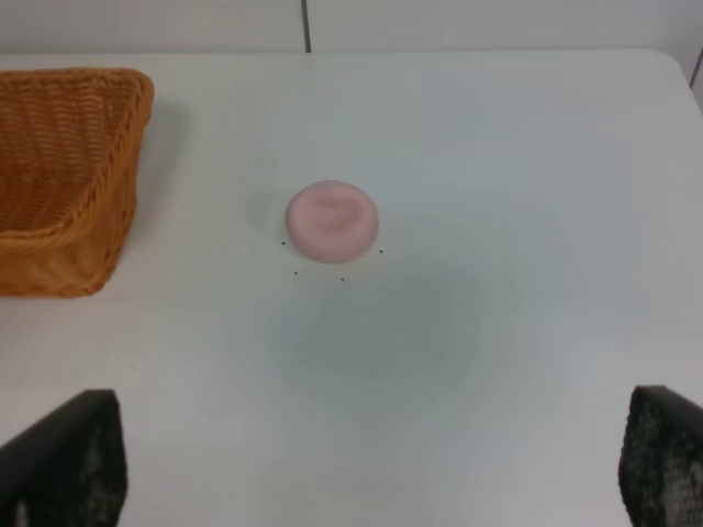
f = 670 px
**From this vantage point, how far off is the basket at (66, 177), in mm? Number only.**
552

**Give me the depth of the point at (332, 220). Measure in mm. Number only.**
488

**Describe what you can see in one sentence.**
A rounded pink object sits on a pale tabletop, with a brown woven basket partly in view on the left and dark gripper fingers at the lower corners.

**distance the point at (332, 220) and the basket at (66, 177)
Measure in mm. Number only.**
231

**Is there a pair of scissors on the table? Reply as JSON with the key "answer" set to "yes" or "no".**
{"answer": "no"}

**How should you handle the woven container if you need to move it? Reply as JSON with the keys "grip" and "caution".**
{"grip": "pinch one wall firmly at the rim", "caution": "lift slowly and keep it level so nothing inside spills"}

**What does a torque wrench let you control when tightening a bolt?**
How much torque is applied

**I'm wondering how far the surface at (297, 182) is from the surface at (567, 497). Measure in mm. Number only.**
313

